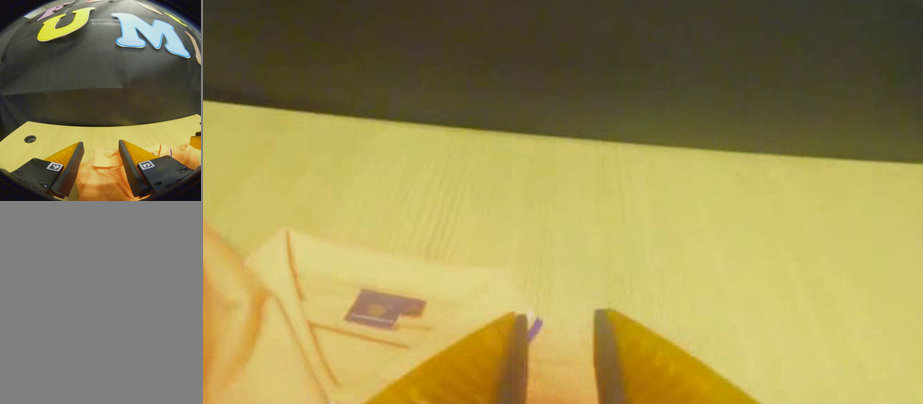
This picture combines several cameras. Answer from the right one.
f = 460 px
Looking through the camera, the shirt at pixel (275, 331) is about 19.2 centimeters away.
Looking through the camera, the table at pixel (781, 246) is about 29.3 centimeters away.
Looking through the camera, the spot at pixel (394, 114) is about 35.4 centimeters away.
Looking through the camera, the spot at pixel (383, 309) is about 22.4 centimeters away.
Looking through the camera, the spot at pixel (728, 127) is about 35.3 centimeters away.
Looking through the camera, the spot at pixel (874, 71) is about 29.7 centimeters away.
